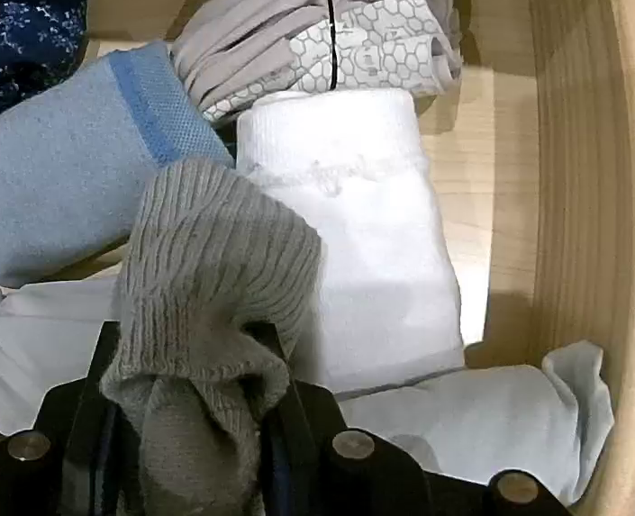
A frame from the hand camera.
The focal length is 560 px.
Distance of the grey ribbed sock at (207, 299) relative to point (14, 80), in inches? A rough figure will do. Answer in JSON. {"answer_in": 6}
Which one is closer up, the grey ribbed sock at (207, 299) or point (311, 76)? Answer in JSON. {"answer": "grey ribbed sock at (207, 299)"}
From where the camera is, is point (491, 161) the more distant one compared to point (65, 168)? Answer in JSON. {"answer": true}
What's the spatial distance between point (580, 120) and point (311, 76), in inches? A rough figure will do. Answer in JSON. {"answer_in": 4}
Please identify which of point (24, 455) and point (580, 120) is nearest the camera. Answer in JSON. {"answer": "point (24, 455)"}
